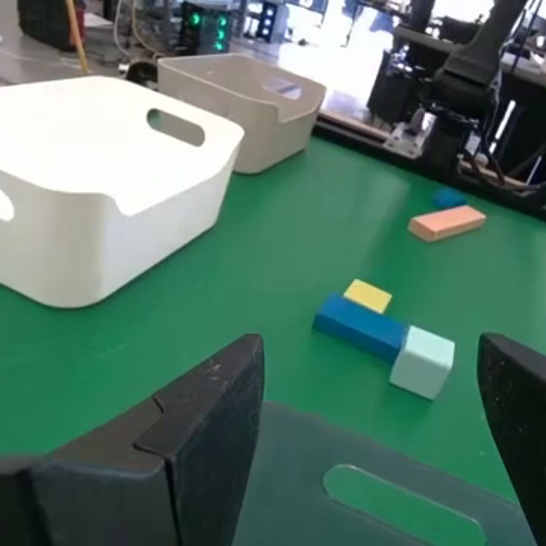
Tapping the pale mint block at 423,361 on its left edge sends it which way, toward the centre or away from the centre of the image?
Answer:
Away from the centre.
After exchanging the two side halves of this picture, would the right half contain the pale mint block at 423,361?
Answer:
No.
